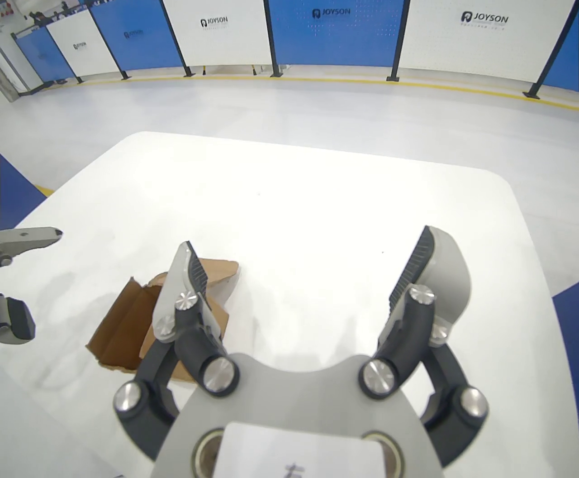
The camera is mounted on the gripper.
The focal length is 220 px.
i need the depth for the spot at (457, 239)
Answer in metres. No need to be exact. Leave out the unit.
=> 0.3
i need the depth for the spot at (454, 62)
Answer in metres. No need to be exact. Leave out the unit.
=> 2.2
i need the depth for the spot at (412, 147)
Answer in metres. No need to be exact. Leave out the unit.
=> 1.7
i need the depth for the spot at (110, 57)
Answer in metres. No need to be exact. Leave out the unit.
=> 3.5
